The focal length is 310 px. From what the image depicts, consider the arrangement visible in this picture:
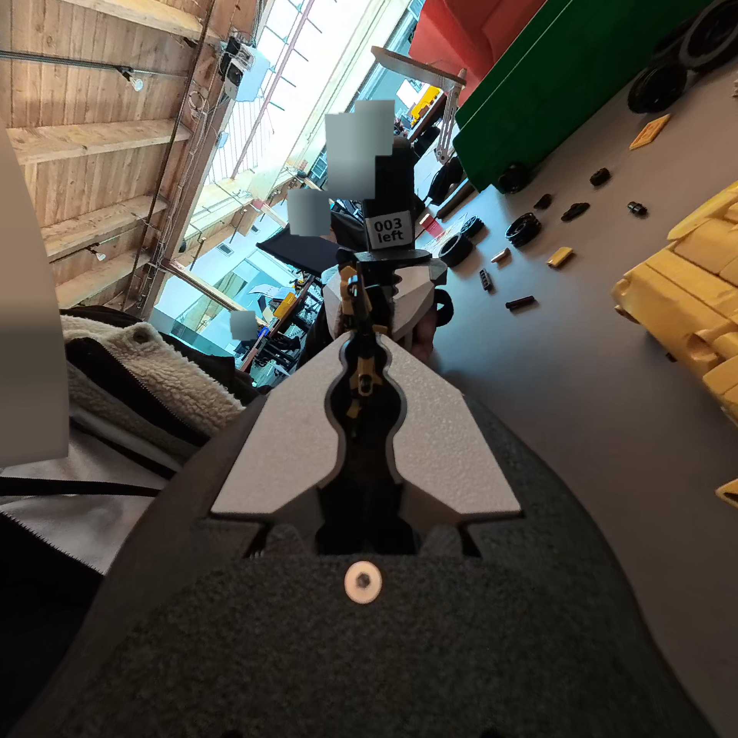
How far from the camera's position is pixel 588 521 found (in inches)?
2.44

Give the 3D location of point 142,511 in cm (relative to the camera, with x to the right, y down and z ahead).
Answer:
(-20.8, 13.1, 28.3)

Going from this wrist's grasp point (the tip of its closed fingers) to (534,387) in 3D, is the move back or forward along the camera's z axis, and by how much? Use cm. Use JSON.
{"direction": "forward", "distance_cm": 5.1}

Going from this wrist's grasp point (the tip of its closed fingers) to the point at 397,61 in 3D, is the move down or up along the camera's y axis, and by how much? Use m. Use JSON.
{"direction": "up", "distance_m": 0.692}

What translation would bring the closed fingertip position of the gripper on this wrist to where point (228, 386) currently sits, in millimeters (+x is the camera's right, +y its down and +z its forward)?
(-171, 37, 227)

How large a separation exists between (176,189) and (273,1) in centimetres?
263.6

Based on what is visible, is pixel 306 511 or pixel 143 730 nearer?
pixel 143 730

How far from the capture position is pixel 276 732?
37 millimetres

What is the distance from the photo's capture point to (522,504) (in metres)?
0.065

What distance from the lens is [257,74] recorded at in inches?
147.76

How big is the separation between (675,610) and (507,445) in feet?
0.311

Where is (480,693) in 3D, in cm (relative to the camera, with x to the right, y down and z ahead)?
(1.4, 4.1, 3.9)

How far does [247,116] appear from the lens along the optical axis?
4762mm

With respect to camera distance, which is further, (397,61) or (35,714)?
(397,61)

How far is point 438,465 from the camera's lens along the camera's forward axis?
73 millimetres

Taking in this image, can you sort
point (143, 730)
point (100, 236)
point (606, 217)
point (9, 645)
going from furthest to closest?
1. point (100, 236)
2. point (606, 217)
3. point (9, 645)
4. point (143, 730)

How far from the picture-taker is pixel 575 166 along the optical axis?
0.321 meters

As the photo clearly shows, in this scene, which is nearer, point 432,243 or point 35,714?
point 35,714

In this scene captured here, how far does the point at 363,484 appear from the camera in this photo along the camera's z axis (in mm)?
257

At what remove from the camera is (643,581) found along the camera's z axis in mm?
113

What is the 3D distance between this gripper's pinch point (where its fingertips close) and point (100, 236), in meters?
5.739

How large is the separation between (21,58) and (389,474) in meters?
4.129

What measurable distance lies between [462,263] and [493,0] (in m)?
0.728

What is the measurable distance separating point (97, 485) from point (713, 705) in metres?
0.371

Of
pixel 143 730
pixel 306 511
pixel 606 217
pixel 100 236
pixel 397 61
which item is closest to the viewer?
pixel 143 730

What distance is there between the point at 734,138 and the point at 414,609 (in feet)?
1.034

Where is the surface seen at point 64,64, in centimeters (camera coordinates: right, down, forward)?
(-256.9, -256.9, 261.1)
